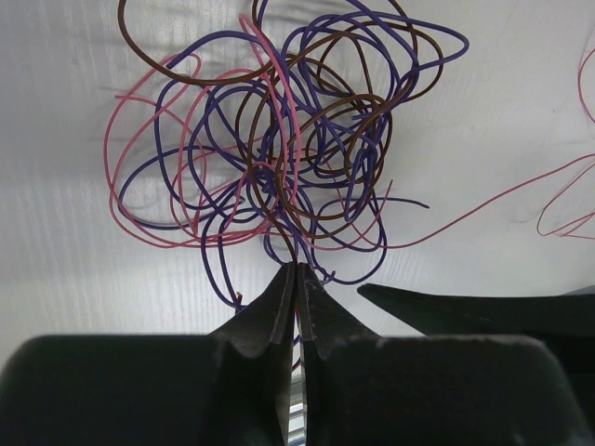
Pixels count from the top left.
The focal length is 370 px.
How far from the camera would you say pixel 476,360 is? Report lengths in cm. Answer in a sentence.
Pixel 476,360 lies at roughly 3.2 cm from the camera.
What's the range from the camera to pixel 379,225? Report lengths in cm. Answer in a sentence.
Looking through the camera, pixel 379,225 is about 25.3 cm away.
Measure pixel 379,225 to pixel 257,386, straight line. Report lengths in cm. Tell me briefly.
Straight-line distance, pixel 379,225 to pixel 257,386: 21.6 cm.
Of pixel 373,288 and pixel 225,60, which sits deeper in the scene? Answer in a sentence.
When pixel 373,288 and pixel 225,60 are compared by camera distance, the farther is pixel 373,288.
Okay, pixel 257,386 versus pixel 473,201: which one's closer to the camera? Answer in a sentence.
For pixel 257,386 versus pixel 473,201, closer to the camera is pixel 257,386.
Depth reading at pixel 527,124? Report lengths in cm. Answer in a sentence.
Along the camera's viewing axis, pixel 527,124 is 27.0 cm out.
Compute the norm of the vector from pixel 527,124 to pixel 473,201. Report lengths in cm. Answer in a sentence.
The direct distance between pixel 527,124 and pixel 473,201 works out to 6.7 cm.
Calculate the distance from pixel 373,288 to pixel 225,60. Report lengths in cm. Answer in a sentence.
The 3D distance between pixel 373,288 and pixel 225,60 comes to 14.2 cm.
